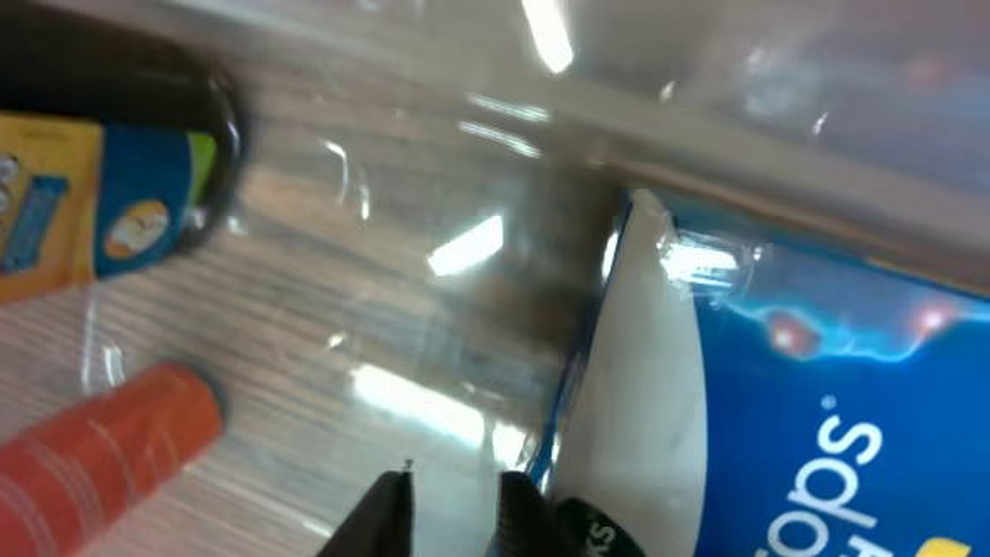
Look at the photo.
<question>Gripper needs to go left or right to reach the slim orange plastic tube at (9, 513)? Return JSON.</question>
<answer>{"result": "left"}</answer>
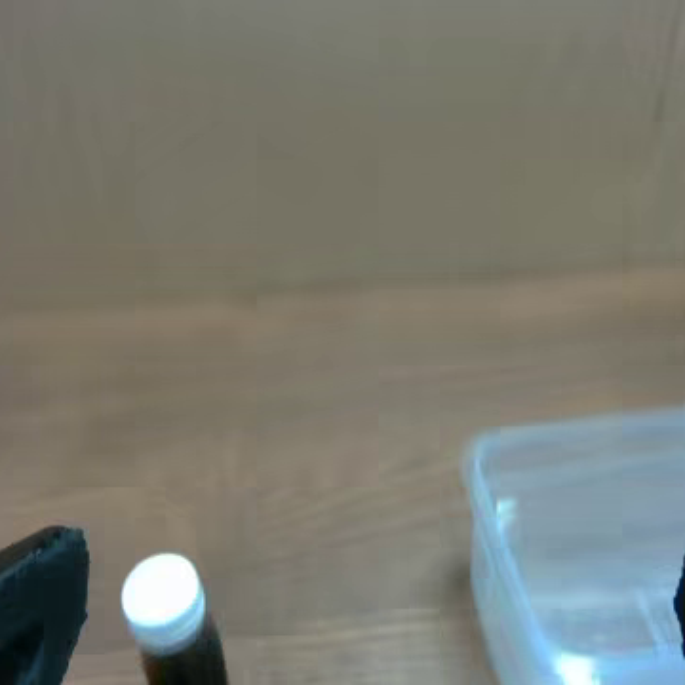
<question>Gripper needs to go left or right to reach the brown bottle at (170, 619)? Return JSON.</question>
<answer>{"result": "left"}</answer>
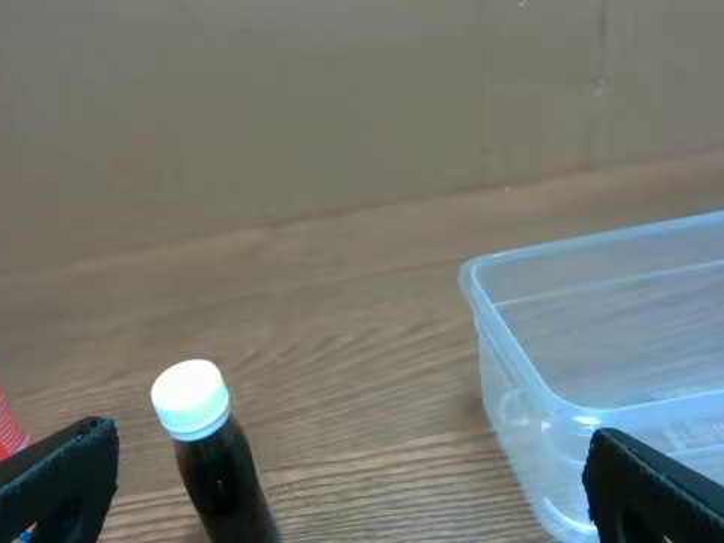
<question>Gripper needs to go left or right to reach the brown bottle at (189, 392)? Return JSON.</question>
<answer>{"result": "left"}</answer>
